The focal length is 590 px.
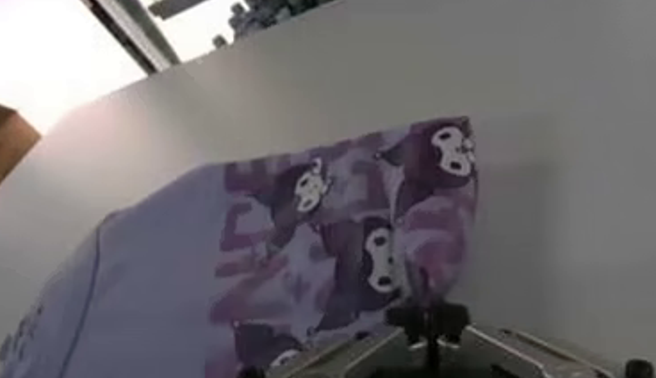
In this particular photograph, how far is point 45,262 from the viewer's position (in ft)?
1.607

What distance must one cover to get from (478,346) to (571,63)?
6.86 inches

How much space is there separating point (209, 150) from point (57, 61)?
238.1 cm

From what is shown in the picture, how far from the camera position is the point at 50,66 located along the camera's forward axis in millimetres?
2606

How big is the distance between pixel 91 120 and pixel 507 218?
1.762 feet

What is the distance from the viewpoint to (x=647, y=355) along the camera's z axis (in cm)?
17.9

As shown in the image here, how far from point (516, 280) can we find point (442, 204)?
0.144 feet

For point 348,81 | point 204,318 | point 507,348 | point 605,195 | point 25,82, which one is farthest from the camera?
point 25,82

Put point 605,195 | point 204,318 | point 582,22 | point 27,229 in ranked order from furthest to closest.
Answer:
point 27,229, point 582,22, point 204,318, point 605,195

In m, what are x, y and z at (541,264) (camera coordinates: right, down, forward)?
(0.085, 0.030, 0.226)

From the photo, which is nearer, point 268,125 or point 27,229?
point 268,125

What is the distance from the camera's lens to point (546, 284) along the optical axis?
218mm

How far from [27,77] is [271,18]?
181.7 cm

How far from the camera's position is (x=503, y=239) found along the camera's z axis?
0.245 m

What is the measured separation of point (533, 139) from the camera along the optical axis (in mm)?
274

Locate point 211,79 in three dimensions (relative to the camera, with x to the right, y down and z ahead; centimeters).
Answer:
(-10.4, -10.0, 56.1)

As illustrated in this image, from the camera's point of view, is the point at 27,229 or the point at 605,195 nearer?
the point at 605,195

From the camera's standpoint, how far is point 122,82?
2.573m

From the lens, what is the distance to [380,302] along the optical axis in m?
0.245

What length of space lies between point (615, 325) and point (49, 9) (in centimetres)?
255.9

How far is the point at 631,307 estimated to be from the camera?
0.629 feet

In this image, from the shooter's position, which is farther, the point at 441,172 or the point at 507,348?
the point at 441,172

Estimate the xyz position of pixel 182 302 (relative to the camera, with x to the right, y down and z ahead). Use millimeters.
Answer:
(-67, 54, 293)
